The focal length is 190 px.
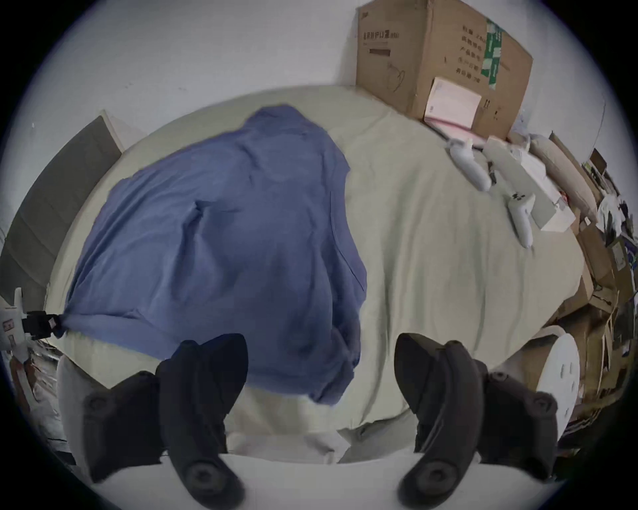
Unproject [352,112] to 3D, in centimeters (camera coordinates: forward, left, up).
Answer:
(41.1, -9.0, 38.7)

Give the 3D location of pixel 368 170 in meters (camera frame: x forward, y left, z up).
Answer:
(0.260, -0.074, 0.128)

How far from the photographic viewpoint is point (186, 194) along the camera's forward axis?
0.25 meters

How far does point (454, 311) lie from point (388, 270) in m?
0.08

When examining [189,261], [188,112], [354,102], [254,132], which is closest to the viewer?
[189,261]

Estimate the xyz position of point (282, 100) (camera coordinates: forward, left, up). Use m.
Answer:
(0.510, 0.128, 0.545)

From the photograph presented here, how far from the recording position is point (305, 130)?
0.34m

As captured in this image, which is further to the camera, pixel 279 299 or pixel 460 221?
pixel 460 221

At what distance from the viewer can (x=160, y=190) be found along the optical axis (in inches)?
10.69

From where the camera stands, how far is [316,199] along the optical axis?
0.23 meters

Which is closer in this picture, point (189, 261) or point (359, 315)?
point (359, 315)

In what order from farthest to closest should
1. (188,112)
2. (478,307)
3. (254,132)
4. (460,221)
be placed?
(188,112) → (254,132) → (460,221) → (478,307)

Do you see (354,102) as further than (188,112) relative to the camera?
No

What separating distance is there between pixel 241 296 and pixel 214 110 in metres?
0.85

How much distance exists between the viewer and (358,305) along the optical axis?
0.16 metres

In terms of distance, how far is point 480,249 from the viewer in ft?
0.61

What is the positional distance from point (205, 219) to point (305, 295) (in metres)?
0.17

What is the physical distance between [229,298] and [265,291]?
5.5 centimetres

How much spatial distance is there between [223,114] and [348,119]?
47.0 cm

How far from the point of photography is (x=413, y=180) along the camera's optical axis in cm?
25.0

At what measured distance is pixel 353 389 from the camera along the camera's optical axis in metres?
0.12

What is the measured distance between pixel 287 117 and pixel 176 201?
340 millimetres

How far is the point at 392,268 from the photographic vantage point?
0.580ft
